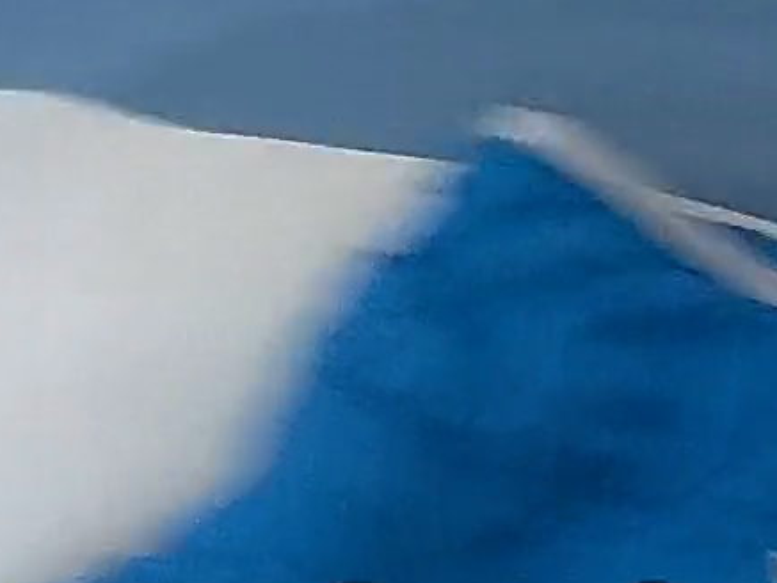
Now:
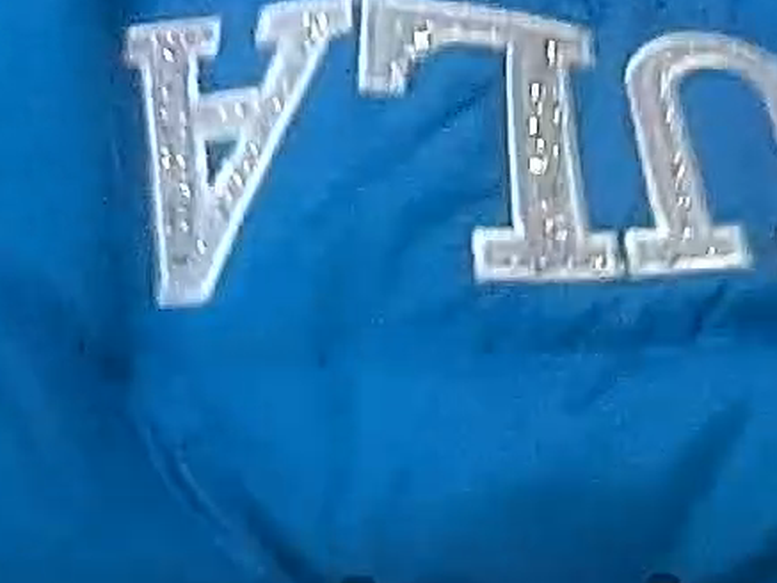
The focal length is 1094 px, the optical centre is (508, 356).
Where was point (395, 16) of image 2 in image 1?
out of view
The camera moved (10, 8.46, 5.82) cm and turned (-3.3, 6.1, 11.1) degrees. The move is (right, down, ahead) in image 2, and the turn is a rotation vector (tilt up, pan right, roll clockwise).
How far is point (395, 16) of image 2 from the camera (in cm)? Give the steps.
Match in image 1: out of view, so can't triangulate
Estimated depth ≈ 16.6 cm
